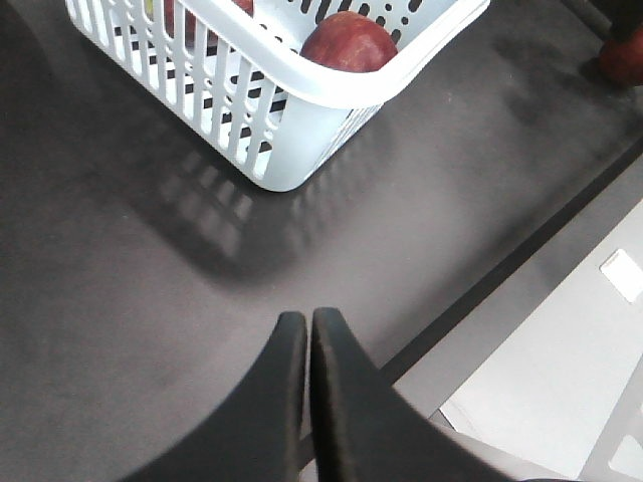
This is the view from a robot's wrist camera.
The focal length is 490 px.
Measured from the camera, the farther of point [276, 24] and point [69, 170] is point [276, 24].
The z-distance from the camera to point [590, 223] is 42.4 cm.
Out of point [483, 326] and point [193, 377], the one further from the camera is point [483, 326].
